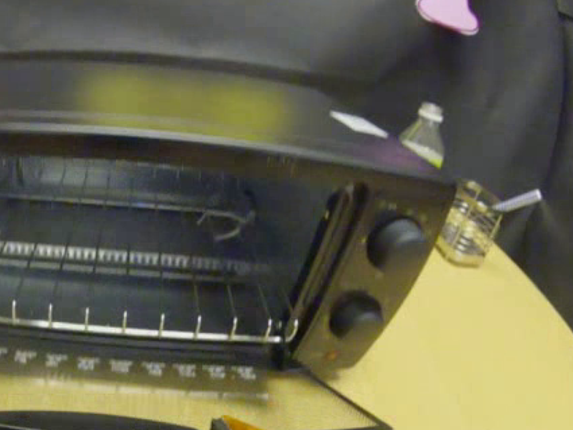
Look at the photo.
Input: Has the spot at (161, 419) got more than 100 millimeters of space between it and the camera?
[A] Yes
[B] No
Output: [A] Yes
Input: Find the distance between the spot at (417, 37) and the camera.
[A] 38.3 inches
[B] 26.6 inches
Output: [B] 26.6 inches
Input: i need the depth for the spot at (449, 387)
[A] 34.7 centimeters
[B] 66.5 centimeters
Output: [A] 34.7 centimeters
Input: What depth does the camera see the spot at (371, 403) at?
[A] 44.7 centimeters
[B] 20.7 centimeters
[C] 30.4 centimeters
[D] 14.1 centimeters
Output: [C] 30.4 centimeters
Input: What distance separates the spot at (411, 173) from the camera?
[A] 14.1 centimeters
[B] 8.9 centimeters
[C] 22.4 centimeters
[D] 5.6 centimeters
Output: [C] 22.4 centimeters
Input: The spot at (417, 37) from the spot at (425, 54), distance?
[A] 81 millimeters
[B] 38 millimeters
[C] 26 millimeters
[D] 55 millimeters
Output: [B] 38 millimeters
